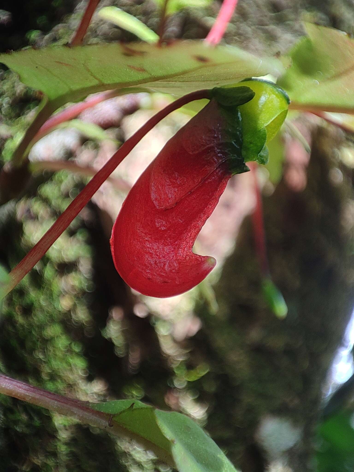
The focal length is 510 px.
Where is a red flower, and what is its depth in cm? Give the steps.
Position in the image: (180, 200)
Edges: (136, 289), (239, 87)
Size in pixels = √((239 − 136)² + (289 − 87)²) = 227 px
Real size ≈ 3.0 cm
Distance = focal length × real size / size in pixels = 510 × 3.0 / 227 = 6.7 cm
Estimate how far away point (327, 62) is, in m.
0.068
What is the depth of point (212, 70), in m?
0.057
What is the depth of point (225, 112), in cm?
6.4
